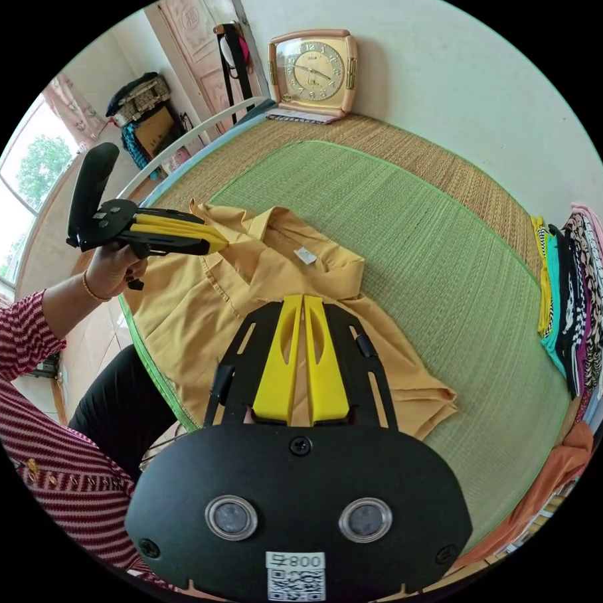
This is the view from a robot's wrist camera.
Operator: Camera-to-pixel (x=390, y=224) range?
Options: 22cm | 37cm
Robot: 37cm
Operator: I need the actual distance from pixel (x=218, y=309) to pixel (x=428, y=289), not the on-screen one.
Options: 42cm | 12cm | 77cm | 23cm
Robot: 42cm
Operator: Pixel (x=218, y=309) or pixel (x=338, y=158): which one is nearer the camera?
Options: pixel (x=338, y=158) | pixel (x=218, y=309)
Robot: pixel (x=218, y=309)
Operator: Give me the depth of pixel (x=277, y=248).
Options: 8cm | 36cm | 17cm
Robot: 36cm
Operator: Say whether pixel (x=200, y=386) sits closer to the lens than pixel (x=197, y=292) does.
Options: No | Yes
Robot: Yes
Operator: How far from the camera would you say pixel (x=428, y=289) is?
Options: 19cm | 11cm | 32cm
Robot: 32cm
